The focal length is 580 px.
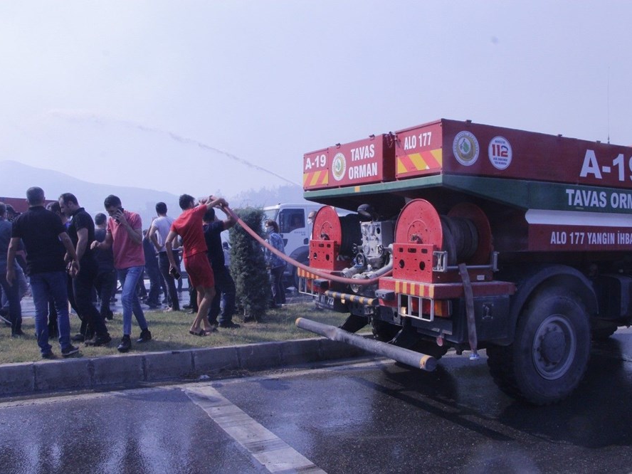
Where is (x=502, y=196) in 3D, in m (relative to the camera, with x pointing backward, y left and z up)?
(-4.89, -1.57, 0.34)

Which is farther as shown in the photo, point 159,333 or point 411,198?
point 159,333

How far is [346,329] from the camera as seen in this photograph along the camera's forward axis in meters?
6.23

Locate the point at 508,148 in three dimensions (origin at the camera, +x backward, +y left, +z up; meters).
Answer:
(-4.99, -1.65, 0.76)

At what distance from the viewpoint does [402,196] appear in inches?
224

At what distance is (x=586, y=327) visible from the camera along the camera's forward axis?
5480 millimetres

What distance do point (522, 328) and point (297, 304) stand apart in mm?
5764

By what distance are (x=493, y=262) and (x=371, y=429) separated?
1733 mm

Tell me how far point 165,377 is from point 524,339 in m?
3.65

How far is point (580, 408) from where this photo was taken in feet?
17.4

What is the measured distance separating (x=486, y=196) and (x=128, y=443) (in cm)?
342

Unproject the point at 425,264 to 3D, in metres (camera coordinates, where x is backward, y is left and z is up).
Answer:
(-4.74, -0.89, -0.22)

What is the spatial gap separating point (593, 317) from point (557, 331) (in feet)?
3.46

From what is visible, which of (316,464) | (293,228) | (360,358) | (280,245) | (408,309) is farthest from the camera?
(293,228)

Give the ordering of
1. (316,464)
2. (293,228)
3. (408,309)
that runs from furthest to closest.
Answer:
(293,228), (408,309), (316,464)

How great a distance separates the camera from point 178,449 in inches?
168

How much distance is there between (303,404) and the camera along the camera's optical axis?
17.5 ft

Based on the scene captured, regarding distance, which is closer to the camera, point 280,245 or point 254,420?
point 254,420

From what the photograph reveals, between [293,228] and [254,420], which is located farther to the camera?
[293,228]

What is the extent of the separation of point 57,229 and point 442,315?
4.27m

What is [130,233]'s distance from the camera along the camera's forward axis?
7.01 meters

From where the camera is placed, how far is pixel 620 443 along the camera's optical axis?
446 cm

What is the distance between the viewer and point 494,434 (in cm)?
463
